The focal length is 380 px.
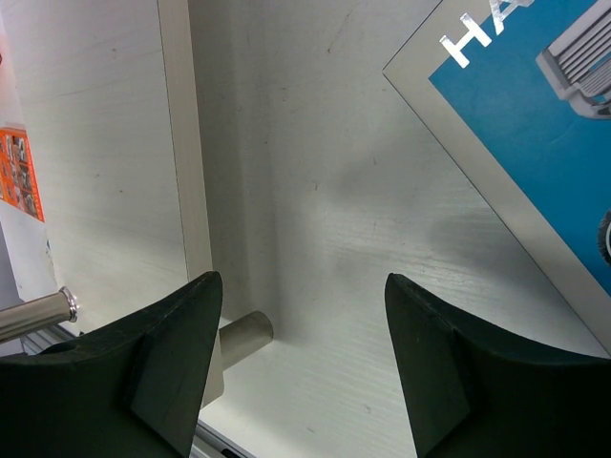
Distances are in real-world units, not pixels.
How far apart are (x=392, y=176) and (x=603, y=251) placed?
8.9 cm

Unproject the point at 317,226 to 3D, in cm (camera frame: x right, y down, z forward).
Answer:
(0.8, -0.1, 21.2)

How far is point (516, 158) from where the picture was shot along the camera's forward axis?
0.374 feet

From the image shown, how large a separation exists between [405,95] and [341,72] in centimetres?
6.1

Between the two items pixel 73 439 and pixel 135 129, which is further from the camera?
pixel 135 129

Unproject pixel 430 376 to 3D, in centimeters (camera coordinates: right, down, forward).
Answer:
(3.2, 3.8, 9.5)

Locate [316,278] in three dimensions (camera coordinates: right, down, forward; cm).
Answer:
(0.8, 2.9, 22.1)

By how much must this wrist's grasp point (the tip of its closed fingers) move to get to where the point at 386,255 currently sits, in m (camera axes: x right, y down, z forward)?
(0.044, -0.005, 0.039)

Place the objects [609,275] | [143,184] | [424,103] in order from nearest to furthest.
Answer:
[609,275] → [424,103] → [143,184]

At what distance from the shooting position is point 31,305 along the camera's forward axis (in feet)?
0.958

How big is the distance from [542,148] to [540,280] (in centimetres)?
6.3

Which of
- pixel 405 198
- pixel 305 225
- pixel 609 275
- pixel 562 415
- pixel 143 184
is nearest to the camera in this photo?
pixel 562 415

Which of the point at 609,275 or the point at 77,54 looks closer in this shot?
the point at 609,275

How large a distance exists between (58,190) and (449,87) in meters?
0.273

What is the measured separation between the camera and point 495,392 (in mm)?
62

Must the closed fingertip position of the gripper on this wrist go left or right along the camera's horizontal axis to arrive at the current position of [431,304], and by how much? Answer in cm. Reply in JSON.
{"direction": "right", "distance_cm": 3.8}

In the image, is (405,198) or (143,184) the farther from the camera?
(143,184)

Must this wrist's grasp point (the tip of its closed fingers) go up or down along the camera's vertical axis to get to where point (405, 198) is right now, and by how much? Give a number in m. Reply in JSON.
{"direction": "up", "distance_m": 0.032}

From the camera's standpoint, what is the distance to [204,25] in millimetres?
233

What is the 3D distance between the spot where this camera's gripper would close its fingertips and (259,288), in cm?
11.1

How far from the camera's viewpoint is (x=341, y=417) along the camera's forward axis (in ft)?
0.764

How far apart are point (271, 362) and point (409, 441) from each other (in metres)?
0.103

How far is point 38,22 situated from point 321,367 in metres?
0.278

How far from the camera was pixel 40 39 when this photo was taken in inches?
9.26

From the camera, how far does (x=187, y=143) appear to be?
17.9cm

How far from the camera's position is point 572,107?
0.337 feet

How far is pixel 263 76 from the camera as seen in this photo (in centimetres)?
21.3
